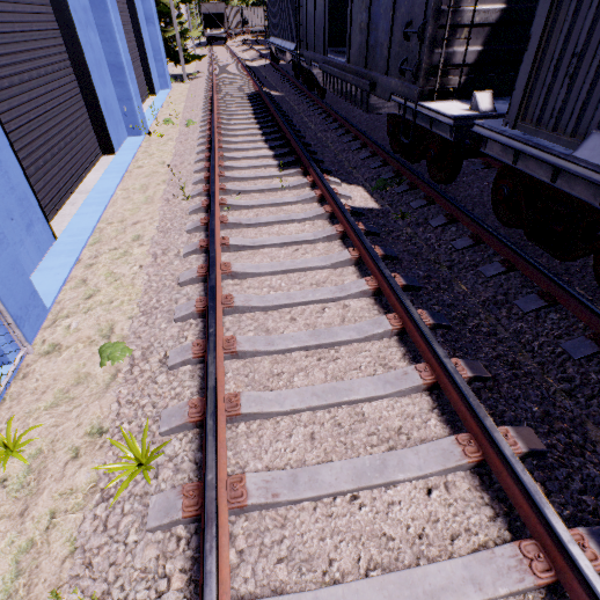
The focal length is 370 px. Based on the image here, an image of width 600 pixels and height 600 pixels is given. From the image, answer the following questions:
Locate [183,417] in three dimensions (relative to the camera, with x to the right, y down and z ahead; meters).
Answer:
(-0.98, 1.00, 3.10)

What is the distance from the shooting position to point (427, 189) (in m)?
7.09

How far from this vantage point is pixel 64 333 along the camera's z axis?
4.36 metres

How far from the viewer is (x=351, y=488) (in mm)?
2653

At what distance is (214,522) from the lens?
2254mm

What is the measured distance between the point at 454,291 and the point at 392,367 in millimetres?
1758

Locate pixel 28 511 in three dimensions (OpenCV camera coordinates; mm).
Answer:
(-2040, 1590, 2725)

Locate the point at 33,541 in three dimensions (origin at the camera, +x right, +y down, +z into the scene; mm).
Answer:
(-1887, 1709, 2557)

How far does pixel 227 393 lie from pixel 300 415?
2.21 ft

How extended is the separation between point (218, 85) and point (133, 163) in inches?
488

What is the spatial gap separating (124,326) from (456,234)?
197 inches

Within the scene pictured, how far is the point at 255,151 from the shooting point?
32.5 ft

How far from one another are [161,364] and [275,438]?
153cm

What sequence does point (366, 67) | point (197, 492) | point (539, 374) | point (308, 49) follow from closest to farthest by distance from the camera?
point (197, 492) → point (539, 374) → point (366, 67) → point (308, 49)

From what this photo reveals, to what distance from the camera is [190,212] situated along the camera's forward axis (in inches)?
265

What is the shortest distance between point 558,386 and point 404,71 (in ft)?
19.9

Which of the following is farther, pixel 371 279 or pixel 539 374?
pixel 371 279

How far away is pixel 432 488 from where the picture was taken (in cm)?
271

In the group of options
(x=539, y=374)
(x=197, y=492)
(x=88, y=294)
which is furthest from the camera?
(x=88, y=294)

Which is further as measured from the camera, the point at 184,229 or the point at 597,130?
the point at 184,229

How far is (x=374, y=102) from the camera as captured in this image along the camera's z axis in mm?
8853

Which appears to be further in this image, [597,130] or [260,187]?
[260,187]

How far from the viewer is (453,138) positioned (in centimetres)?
596
